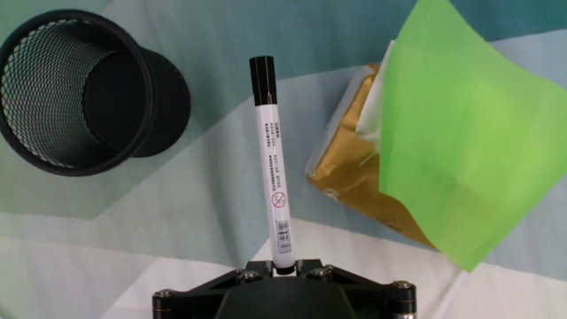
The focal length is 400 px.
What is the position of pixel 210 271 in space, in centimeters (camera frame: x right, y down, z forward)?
(-6.3, 8.7, 32.8)

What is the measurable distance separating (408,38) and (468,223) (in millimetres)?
125

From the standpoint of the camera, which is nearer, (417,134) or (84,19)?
(84,19)

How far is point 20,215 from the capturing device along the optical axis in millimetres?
322

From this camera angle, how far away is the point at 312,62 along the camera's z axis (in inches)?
12.28

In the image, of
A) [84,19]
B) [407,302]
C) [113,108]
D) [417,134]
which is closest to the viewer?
[407,302]

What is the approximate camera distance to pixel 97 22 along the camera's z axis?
216 mm

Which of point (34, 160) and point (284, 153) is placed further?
point (284, 153)

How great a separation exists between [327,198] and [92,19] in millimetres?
203

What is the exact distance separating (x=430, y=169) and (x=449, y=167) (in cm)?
1.8

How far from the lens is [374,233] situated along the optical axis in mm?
327

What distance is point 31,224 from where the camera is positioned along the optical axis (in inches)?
12.71

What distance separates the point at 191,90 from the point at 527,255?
0.304 m

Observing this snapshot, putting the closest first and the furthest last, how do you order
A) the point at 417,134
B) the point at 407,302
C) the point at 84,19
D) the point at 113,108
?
1. the point at 407,302
2. the point at 84,19
3. the point at 417,134
4. the point at 113,108

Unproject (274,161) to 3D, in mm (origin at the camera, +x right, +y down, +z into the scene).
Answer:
(-5, -1, 168)

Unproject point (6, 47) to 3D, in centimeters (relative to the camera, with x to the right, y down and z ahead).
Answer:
(-15.0, -6.3, 21.3)

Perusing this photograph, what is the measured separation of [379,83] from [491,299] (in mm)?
212

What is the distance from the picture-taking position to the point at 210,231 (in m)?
0.325

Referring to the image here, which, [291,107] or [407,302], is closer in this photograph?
[407,302]

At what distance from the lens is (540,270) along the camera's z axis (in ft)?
1.091

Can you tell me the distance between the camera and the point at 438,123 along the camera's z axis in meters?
0.253

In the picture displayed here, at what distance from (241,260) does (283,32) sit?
7.29 inches

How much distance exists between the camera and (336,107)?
1.034ft
